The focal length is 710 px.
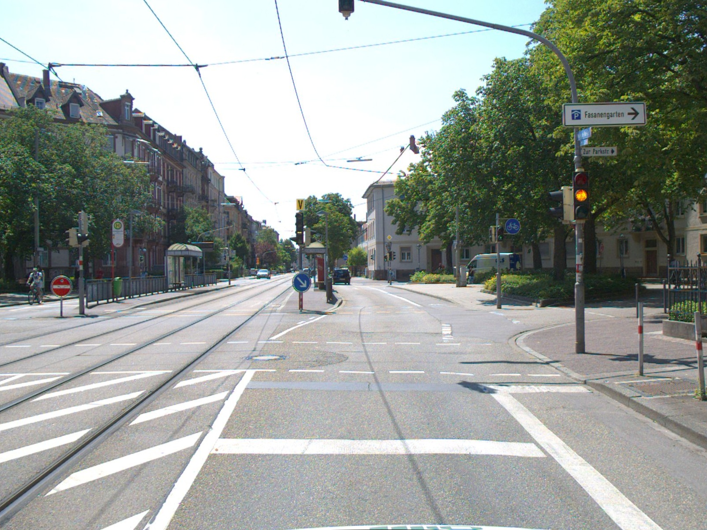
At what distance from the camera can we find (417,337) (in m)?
16.7

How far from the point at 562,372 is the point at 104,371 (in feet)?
23.1

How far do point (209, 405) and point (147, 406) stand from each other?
28.0 inches

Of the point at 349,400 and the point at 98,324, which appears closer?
the point at 349,400

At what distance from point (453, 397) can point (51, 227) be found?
4748cm

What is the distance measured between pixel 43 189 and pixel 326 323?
28.8 m

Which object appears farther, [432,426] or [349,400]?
[349,400]

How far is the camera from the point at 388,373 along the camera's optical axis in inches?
412

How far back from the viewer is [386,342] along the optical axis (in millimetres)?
15312

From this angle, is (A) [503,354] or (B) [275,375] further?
(A) [503,354]

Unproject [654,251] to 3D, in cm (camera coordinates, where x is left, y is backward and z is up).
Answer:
(-2631, -6124, 110)

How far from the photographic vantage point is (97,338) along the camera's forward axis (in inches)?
671

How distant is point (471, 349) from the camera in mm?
13957

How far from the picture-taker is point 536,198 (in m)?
35.6

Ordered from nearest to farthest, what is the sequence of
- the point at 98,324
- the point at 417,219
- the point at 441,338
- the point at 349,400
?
the point at 349,400, the point at 441,338, the point at 98,324, the point at 417,219

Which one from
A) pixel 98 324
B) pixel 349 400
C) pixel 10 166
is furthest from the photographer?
pixel 10 166

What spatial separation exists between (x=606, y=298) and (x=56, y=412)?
89.9ft

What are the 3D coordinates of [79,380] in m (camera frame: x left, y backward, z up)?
(3.77, -10.07, -1.52)

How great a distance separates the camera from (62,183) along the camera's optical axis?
162 feet

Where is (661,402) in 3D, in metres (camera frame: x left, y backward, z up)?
(-3.43, -7.80, -1.46)

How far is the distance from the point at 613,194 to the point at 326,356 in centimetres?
2472

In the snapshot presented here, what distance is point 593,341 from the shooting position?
567 inches

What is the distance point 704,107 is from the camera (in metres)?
19.6
